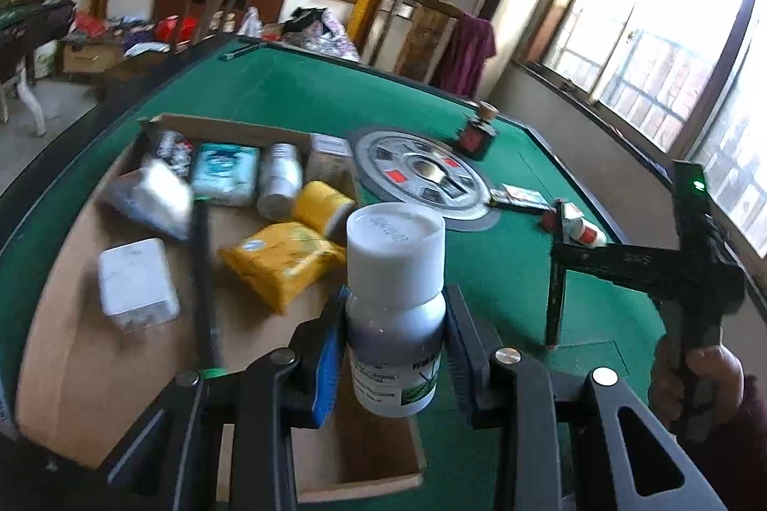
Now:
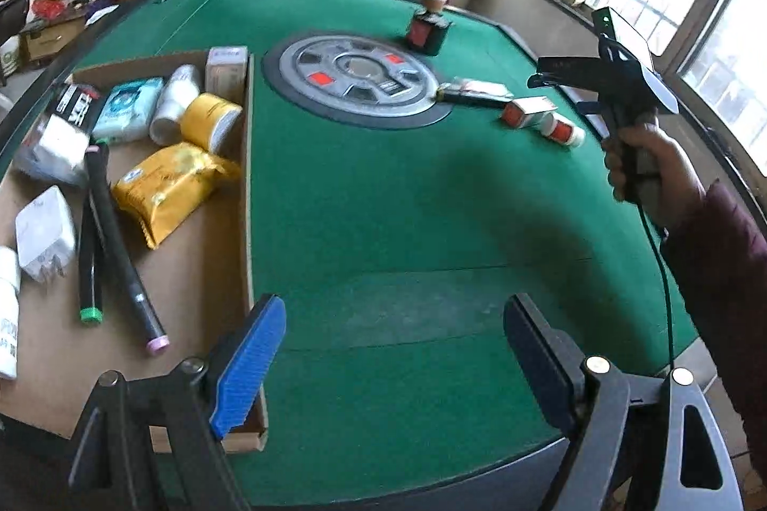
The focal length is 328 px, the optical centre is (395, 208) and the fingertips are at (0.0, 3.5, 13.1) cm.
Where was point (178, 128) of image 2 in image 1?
[291, 207]
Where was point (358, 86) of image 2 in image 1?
[428, 188]
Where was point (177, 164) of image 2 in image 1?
[299, 243]
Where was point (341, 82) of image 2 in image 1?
[414, 182]
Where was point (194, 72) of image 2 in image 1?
[296, 153]
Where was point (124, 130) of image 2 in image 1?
[226, 193]
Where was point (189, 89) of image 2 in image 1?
[294, 170]
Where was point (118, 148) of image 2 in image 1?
[219, 210]
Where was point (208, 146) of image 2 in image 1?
[322, 230]
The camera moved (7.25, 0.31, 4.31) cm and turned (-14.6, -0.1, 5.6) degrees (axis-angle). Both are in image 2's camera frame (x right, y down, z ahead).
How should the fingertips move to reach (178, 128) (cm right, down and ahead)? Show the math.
Match in image 1: (291, 207)
Lens distortion: too large to triangulate
Estimated depth: about 19.3 cm
Right of the camera: about -15.6 cm
Down from the camera: about -5.7 cm
From the fingertips = (right, down, depth) - fingertips = (-15.6, -5.7, 19.3) - (0.0, 3.5, 13.1) = (-15.6, -9.2, 6.2) cm
Would the fingertips close on that exact spot? no
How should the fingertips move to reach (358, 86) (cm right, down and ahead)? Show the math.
Match in image 1: (428, 188)
Lens distortion: small
Corrected for the turn = (428, 188) rotated by (14.6, 0.1, -5.6) degrees = (424, 98)
Disparity in x = 424 - 358 = 66 px
Pixels from centre = 424 - 395 = 29 px
Depth = (focal length * move right - pixels from centre * move ahead) / disparity = (328 * 7.25 - 29 * 4.31) / 66 = (2378 - 124.99) / 66 = 2253.01 / 66 = 34.1 cm
Right of the camera: about -4.1 cm
Down from the camera: about -13.5 cm
From the fingertips = (right, down, depth) - fingertips = (-4.1, -13.5, 34.1) - (0.0, 3.5, 13.1) = (-4.1, -17.0, 21.0) cm
Would the fingertips close on that exact spot? no
